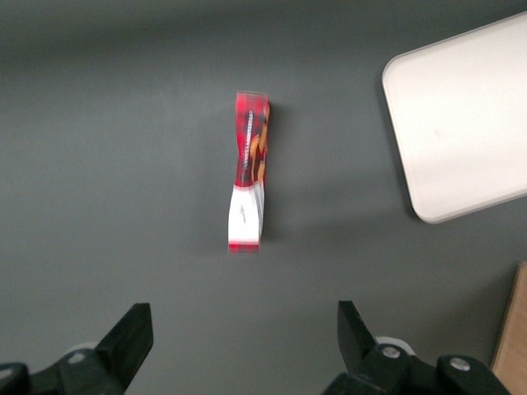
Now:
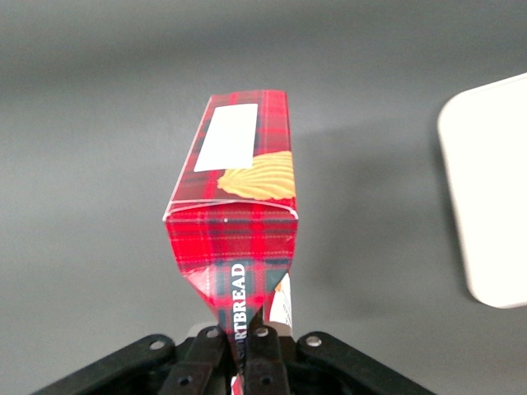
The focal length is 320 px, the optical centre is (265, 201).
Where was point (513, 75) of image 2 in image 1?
[431, 43]
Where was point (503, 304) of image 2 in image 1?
[436, 216]
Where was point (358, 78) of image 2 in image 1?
[323, 45]
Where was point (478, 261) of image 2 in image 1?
[416, 185]
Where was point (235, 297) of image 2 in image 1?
moved
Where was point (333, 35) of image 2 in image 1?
[303, 12]
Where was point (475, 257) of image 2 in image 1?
[414, 183]
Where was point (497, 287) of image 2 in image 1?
[431, 205]
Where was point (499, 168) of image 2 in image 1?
[427, 113]
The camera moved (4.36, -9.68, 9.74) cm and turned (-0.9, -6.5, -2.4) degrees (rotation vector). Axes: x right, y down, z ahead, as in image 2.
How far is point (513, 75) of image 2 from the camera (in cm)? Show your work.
Same point in image 1: (431, 43)
Lens distortion: small
Corrected for the turn = (431, 43) rotated by (0.9, 6.5, 2.4) degrees = (489, 34)
Shift in y = 34 - 75 = -41 px
Pixels from centre = 34 - 201 = -167 px
Depth = (focal length × move down - pixels from centre × move ahead) / shift = (320 × (-9.68) - (-167) × 9.74) / (-41) = (-3097.6 - (-1626.58)) / (-41) = -1471.02 / (-41) = 35.9 cm
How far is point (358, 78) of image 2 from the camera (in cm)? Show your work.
Same point in image 1: (323, 45)
Lens distortion: small
Corrected for the turn = (323, 45) rotated by (0.9, 6.5, 2.4) degrees = (369, 38)
Shift in y = 38 - 78 = -40 px
Pixels from centre = 38 - 201 = -163 px
Depth = (focal length × move down - pixels from centre × move ahead) / shift = (320 × (-9.68) - (-163) × 9.74) / (-40) = (-3097.6 - (-1587.62)) / (-40) = -1509.98 / (-40) = 37.7 cm
